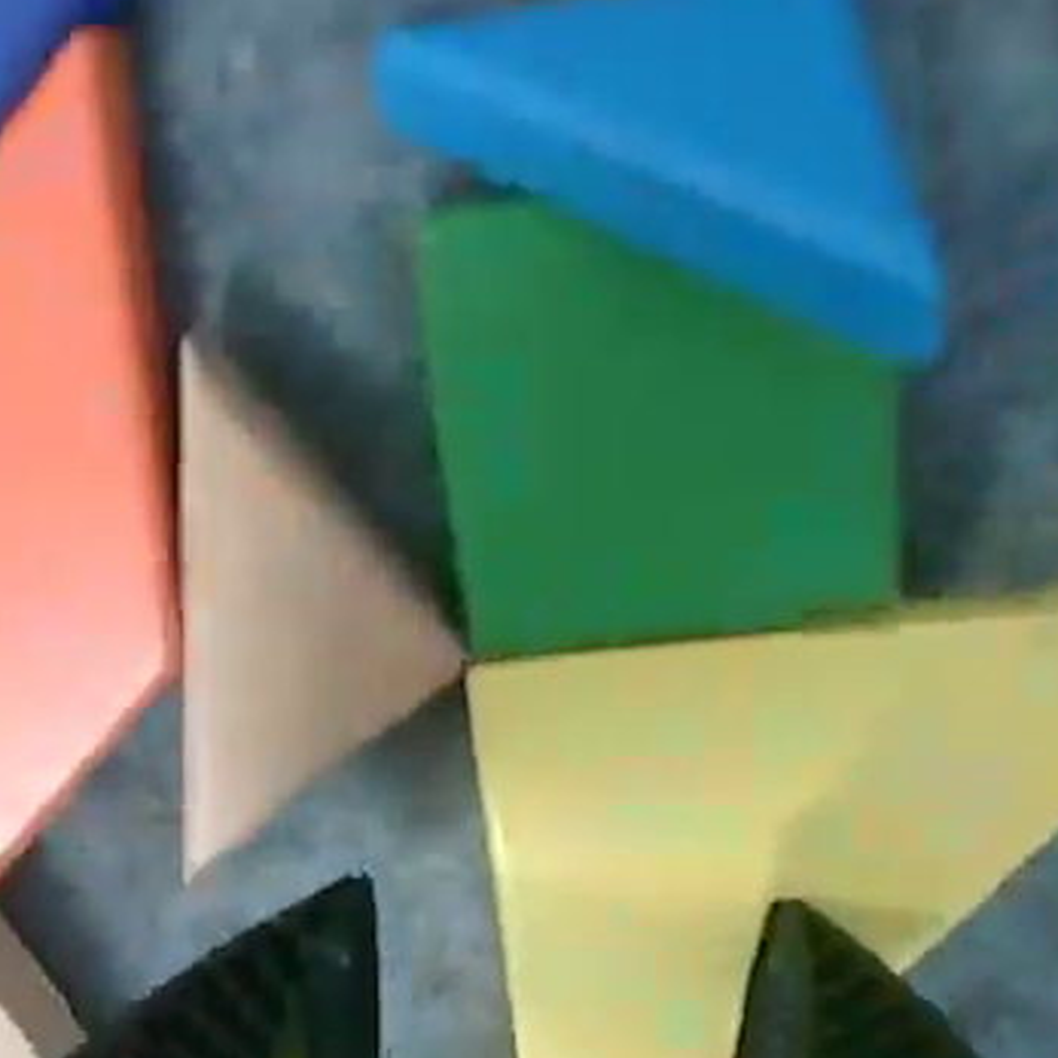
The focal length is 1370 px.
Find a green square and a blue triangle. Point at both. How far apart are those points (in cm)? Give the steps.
Green square: pixel (666, 461), depth ≈ 10.4 cm
Blue triangle: pixel (699, 114), depth ≈ 9.0 cm
Gap in the image plane ≈ 2.0 cm
Depth gap = 10.4 - 9.0 = 1.4 cm
Straight-line distance = √(gap in the image plane² + depth gap²) = √(2.0² + 1.4²) = 2.4 cm
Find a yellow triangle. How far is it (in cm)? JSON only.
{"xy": [876, 766], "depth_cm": 11.3}
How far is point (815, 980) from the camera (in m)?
0.109
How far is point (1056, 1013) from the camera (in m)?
0.127
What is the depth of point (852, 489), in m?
0.104
